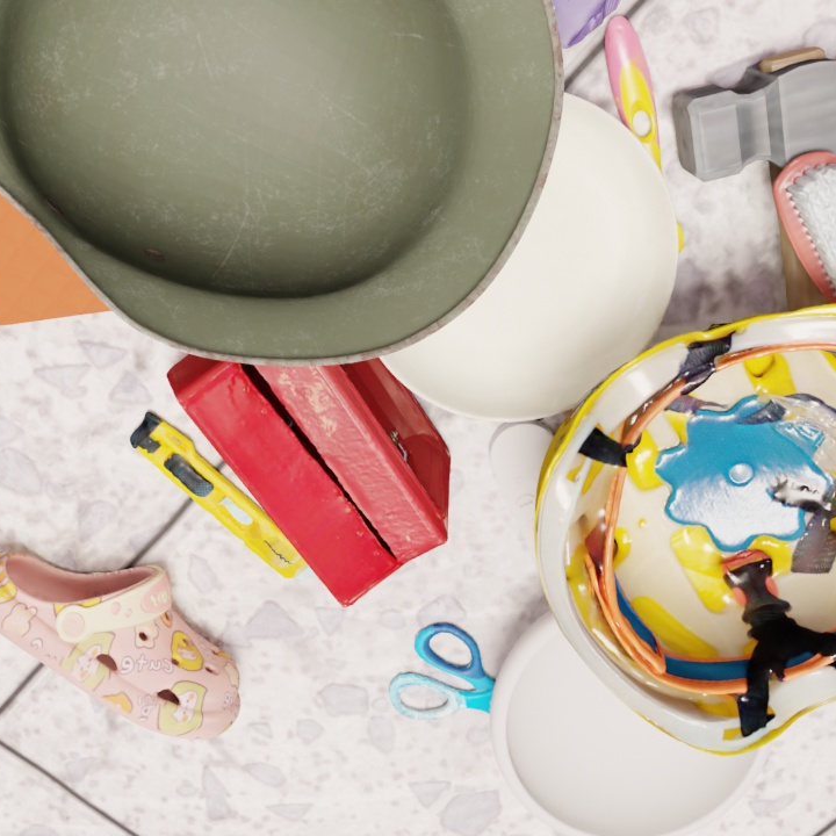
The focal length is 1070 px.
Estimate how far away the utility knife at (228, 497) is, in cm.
68.8
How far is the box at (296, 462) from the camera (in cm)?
60.8
